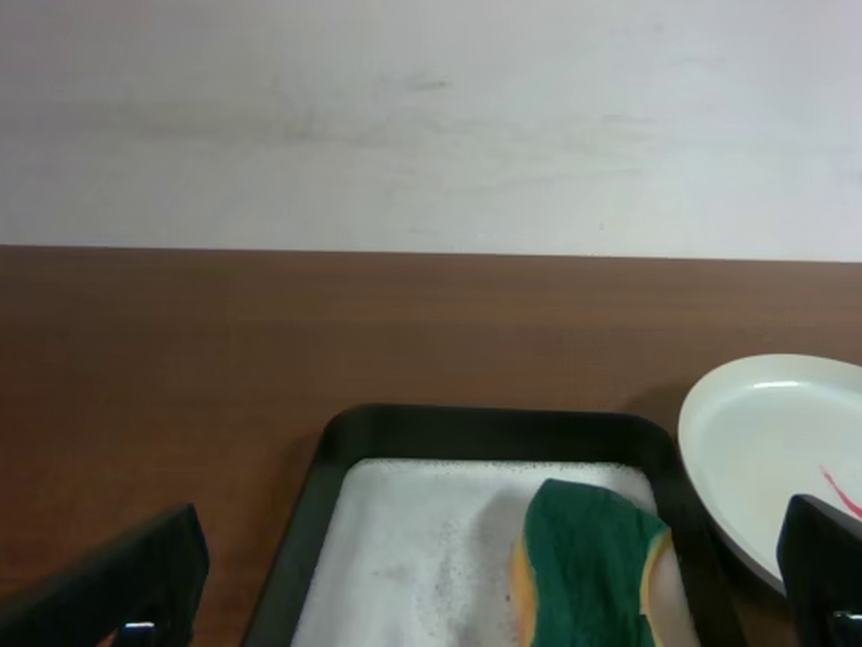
Input: To grab the smaller white-bottomed tray near (x=406, y=522), do I steer left or right? Tell me briefly.
Output: Left.
Input: Is the pale green plate near (x=855, y=471) less than 70 cm from where the fingers end? Yes or no?
Output: yes
Input: How far forward, along the gripper's axis, is the smaller white-bottomed tray near (x=406, y=522) from the tips of the jaws, in cm? No need to be exact. Tell me briefly.
Output: Something like 16 cm.
